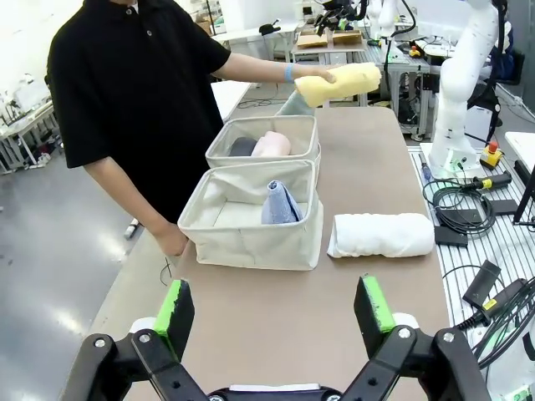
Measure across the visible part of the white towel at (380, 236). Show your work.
True size ≈ 8.2 cm
Edges: (380, 214), (381, 254)
Size in the image = √((381 - 380)² + (254 - 214)²) = 40 px
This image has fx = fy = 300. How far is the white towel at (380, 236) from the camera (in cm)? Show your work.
Distance = focal length · true size / size in the image = 300 · 8.2 / 40 = 61.5 cm
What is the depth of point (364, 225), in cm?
59.1
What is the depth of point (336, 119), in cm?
109.4
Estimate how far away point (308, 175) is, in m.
0.713
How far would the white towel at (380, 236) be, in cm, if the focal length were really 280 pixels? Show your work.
Distance = focal length · true size / size in the image = 280 · 8.2 / 40 = 57.4 cm
